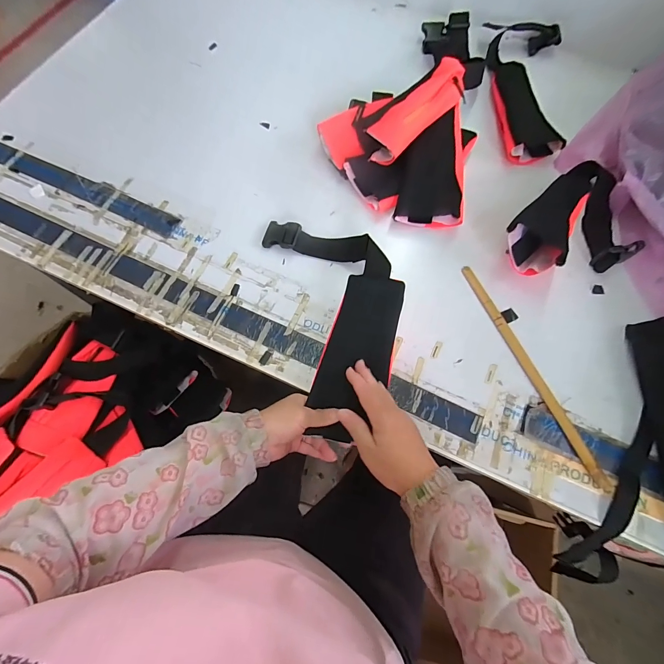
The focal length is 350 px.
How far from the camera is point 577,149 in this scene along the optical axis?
61.8 centimetres

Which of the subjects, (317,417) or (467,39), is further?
(467,39)

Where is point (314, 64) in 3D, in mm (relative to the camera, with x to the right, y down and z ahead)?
(-36, -559, 723)

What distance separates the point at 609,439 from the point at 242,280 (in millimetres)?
558

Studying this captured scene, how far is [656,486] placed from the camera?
1.448ft

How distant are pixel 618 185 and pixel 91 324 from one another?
0.952 m

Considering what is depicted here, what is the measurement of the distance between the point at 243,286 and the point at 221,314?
0.055 m

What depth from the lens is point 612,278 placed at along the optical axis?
21.12 inches

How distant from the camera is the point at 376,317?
45.9 centimetres

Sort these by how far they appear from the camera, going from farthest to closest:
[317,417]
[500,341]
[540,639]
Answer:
[500,341] → [317,417] → [540,639]

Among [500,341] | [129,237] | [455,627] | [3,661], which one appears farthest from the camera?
[129,237]

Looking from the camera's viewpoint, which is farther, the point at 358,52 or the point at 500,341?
the point at 358,52

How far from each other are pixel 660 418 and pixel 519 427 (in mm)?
175

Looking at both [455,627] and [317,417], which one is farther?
[317,417]

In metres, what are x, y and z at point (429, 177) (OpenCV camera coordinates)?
(0.156, -0.247, 0.554)

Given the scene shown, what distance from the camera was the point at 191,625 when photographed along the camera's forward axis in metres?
0.224

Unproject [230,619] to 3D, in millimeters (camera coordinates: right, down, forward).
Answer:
(-70, 198, 239)

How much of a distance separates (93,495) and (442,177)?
605mm

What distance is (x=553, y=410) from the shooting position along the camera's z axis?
47.0 cm

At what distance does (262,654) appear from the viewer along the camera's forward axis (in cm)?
22.7

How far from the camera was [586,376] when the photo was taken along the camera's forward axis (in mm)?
480

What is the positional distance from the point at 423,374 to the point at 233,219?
390 millimetres

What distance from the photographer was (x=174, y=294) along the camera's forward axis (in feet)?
1.727
